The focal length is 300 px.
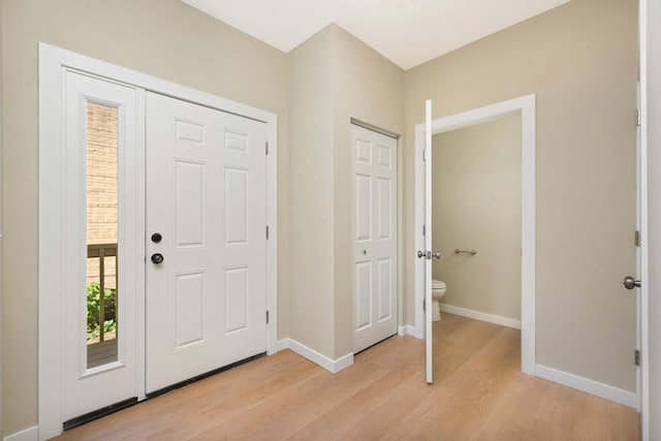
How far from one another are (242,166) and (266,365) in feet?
5.30

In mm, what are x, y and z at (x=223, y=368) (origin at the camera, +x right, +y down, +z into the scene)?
(-827, 1143, 2297)

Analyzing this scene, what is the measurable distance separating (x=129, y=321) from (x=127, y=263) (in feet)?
1.20

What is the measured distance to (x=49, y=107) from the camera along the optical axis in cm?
158

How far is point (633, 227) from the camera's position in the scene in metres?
1.84

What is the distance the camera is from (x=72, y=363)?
1.67 metres

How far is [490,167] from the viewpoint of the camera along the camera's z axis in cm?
341

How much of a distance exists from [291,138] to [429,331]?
1.94 m

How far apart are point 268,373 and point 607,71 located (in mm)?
3143

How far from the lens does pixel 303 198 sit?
2.58 metres

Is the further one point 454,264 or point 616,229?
point 454,264

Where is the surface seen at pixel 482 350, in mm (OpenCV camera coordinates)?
(1348, 1152, 2627)

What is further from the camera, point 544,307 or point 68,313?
point 544,307

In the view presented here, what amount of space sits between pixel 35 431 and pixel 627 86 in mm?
3918

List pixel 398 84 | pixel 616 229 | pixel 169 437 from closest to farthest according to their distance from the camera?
pixel 169 437 → pixel 616 229 → pixel 398 84

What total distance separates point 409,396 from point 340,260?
3.40 ft

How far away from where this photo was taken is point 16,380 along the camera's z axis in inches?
59.1

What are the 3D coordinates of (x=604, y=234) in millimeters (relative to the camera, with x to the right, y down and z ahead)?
(1789, 94, 1937)

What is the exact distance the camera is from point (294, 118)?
2.66 m

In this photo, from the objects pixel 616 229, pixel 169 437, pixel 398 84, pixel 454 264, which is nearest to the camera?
pixel 169 437

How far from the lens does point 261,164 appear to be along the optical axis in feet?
8.25

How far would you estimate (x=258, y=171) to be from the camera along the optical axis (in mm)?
2498

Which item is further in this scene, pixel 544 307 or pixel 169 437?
pixel 544 307
